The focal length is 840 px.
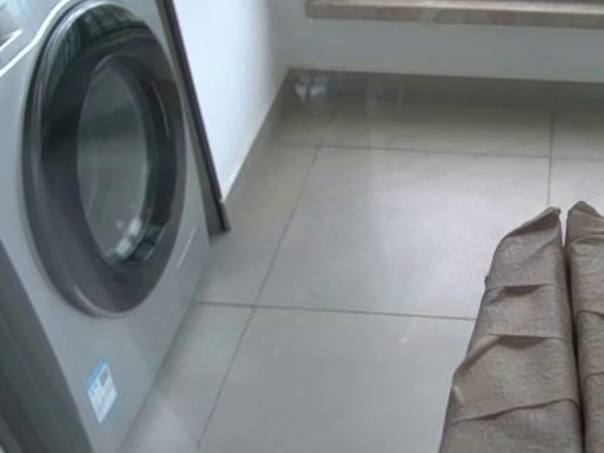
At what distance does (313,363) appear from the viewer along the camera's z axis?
1.521 meters

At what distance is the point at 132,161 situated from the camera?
1.394m

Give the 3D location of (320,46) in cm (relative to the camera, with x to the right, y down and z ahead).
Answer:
(5.4, -41.3, 202.1)

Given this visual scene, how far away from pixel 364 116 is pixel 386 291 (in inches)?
20.67

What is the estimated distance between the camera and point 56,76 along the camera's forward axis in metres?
1.193

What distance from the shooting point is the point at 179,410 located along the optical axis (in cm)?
150.7

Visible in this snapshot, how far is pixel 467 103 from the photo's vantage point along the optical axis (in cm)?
196.7

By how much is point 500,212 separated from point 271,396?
1.958 ft

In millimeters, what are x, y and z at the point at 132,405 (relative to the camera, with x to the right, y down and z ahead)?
(-264, 294, 1452)

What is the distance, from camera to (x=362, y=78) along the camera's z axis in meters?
2.051

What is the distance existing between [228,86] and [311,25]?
0.324 m

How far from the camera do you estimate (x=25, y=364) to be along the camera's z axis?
1234mm

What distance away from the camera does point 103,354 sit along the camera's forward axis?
135.2 cm

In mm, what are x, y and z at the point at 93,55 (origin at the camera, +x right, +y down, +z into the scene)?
(-272, -230, 1261)

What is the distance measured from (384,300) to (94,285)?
0.539 m

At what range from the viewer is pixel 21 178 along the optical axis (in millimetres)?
1144

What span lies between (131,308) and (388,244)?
53.1 centimetres

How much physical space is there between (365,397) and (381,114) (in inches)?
30.29
